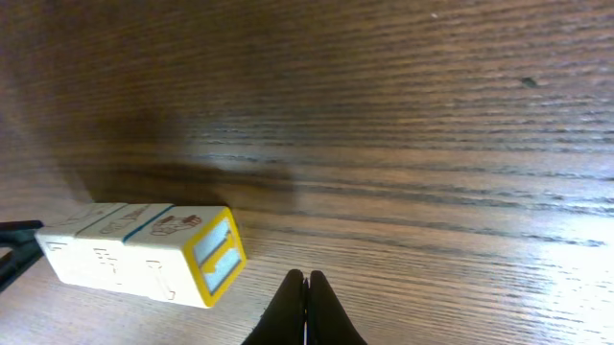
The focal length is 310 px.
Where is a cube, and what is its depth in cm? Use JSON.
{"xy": [184, 249], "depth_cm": 10.9}
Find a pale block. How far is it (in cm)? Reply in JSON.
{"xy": [54, 235], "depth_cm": 13.6}
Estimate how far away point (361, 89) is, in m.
0.09
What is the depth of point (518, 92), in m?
0.08
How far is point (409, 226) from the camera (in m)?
0.10
